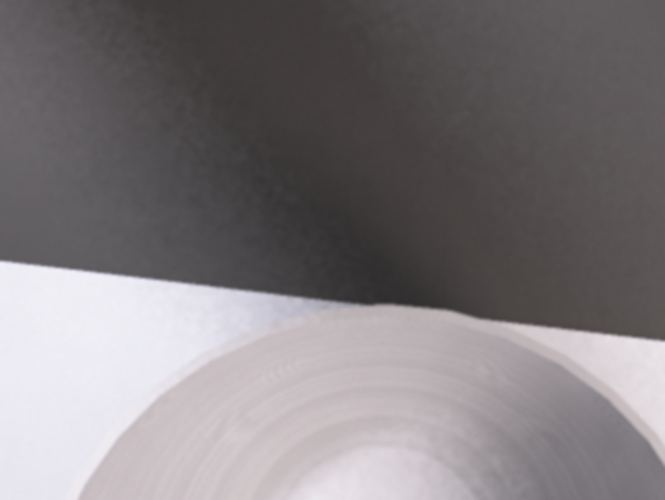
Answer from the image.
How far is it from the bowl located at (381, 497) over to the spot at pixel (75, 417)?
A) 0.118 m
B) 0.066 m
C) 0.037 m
A
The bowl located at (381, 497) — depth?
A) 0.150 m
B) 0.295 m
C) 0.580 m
B
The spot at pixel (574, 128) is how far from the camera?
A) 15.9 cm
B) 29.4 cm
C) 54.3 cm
B
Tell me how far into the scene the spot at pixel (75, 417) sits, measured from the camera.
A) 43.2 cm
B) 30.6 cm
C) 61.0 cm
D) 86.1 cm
B
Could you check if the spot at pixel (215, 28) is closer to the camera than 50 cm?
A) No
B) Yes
B
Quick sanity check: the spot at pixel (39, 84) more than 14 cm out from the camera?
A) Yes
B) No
A
